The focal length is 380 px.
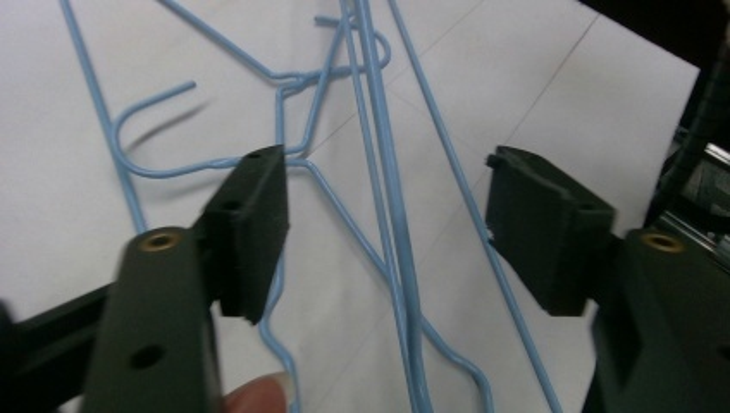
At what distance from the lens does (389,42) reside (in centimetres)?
29.0

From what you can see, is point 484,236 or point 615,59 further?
point 615,59

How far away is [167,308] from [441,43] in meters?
0.298

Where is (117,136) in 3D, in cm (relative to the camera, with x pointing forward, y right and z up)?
(20.6, -13.7, 3.9)

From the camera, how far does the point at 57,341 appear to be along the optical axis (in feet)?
0.215

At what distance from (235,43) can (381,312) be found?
205 mm

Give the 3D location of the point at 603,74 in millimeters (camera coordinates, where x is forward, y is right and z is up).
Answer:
(321, 207, 114)

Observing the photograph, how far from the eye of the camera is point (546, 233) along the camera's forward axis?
86 mm

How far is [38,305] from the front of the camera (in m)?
0.164

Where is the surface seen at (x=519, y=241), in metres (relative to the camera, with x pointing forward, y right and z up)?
(0.098, 0.040, -0.009)

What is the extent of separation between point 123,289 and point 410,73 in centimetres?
25.5

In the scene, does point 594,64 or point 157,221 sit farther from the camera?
point 594,64

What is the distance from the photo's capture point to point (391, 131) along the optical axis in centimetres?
24.9

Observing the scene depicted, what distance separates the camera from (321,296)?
19.1 centimetres

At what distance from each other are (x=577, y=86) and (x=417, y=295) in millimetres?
235

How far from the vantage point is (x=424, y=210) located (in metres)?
0.226

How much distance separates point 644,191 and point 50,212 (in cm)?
36.7

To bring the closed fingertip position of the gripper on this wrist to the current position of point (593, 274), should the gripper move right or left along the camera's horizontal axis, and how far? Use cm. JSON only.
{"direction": "right", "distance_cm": 4.6}

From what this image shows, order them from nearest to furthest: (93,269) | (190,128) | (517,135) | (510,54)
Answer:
1. (93,269)
2. (190,128)
3. (517,135)
4. (510,54)

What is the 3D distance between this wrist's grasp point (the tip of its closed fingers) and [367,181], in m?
0.120

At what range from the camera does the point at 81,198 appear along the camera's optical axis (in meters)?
0.189

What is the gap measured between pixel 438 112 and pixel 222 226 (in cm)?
21.4

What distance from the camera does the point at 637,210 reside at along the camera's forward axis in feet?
0.848

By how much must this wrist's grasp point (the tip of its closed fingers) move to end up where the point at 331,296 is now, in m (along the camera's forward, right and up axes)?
(0.084, -0.022, -0.051)

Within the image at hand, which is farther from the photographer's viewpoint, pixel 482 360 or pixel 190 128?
pixel 190 128

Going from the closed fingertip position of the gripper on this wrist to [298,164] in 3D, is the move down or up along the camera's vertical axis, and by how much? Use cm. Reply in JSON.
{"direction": "up", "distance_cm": 2.1}

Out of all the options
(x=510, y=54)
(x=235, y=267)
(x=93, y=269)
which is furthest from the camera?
(x=510, y=54)
